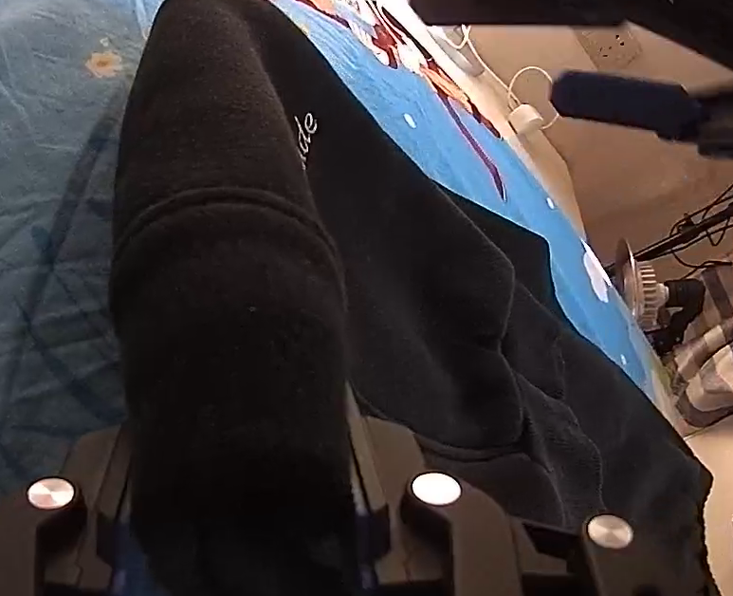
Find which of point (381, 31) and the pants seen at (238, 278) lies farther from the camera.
point (381, 31)
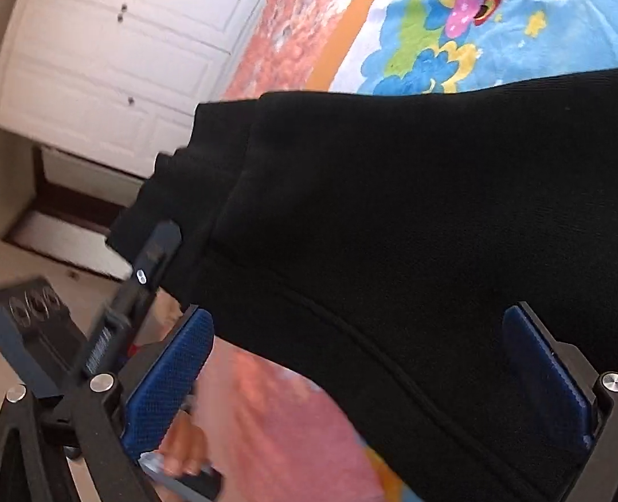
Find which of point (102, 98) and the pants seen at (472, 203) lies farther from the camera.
point (102, 98)
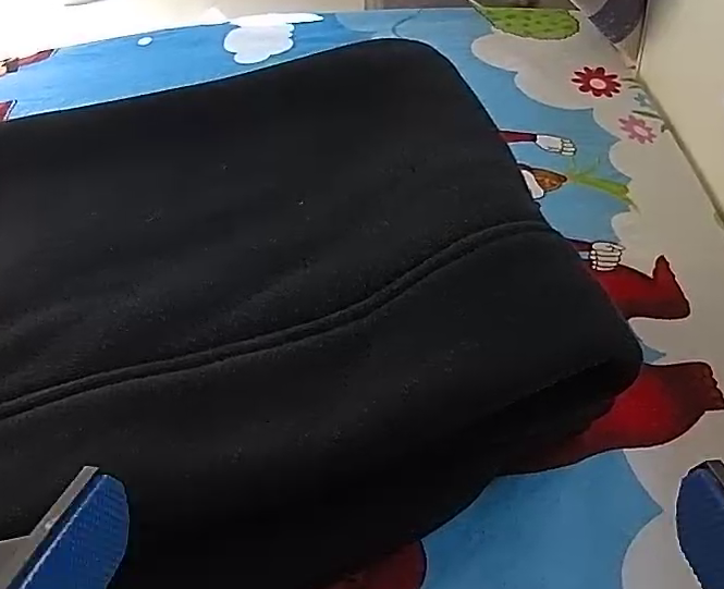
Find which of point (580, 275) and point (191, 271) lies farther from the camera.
point (191, 271)
